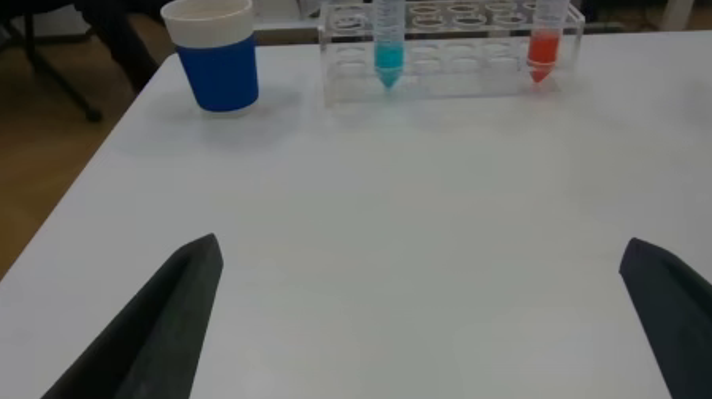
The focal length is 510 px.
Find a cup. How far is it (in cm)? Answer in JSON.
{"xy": [208, 19], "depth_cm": 41.6}
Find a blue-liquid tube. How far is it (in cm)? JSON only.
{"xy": [387, 54], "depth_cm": 47.7}
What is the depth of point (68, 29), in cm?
276.9
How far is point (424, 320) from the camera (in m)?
0.30
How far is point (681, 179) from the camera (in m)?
0.40
